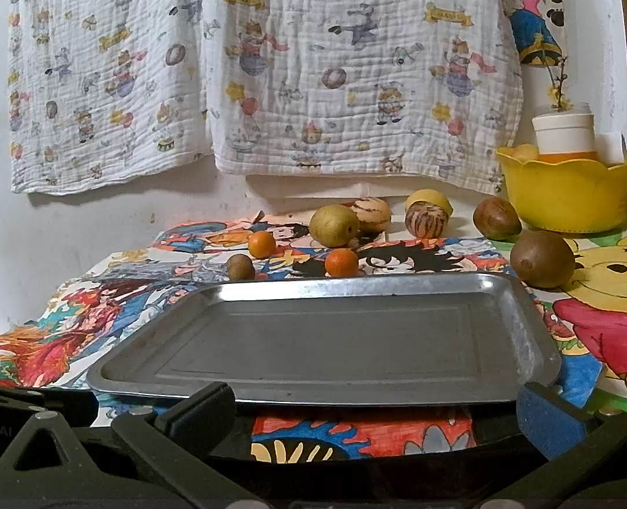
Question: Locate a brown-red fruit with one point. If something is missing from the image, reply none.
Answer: (496, 218)

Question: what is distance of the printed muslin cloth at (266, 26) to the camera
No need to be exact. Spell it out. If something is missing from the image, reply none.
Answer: twenty-four inches

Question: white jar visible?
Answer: yes

